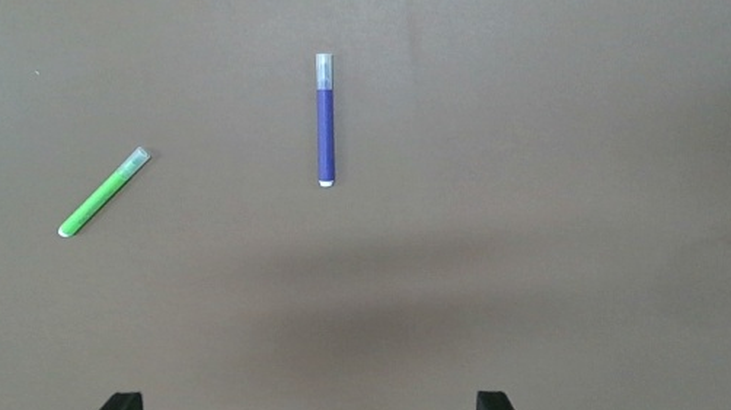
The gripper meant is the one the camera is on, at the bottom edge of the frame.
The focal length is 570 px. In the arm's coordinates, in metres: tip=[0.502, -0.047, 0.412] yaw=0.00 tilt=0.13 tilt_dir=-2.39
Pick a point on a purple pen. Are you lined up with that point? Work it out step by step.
Purple pen: pixel (323, 58)
Spot straight below the gripper: (377, 179)
Offset right in the image ~ -0.051 m
Offset up in the image ~ 0.121 m
Image right, in the arm's axes = (cos(yaw), sin(yaw)) = (cos(0.00), sin(0.00)) = (1.000, 0.000)
Image up, in the arm's axes = (-sin(yaw), cos(yaw)) = (0.000, 1.000)
Move = offset right * image right + offset up * image up = -0.051 * (1.000, 0.000) + 0.121 * (0.000, 1.000) = (-0.051, 0.121) m
Target = tip + move = (0.502, -0.047) + (-0.051, 0.121) = (0.451, 0.074) m
Distance to move = sqrt((-0.051)**2 + 0.121**2) = 0.131 m
Lined up (within 0.02 m)? 0.131 >= 0.02, so no
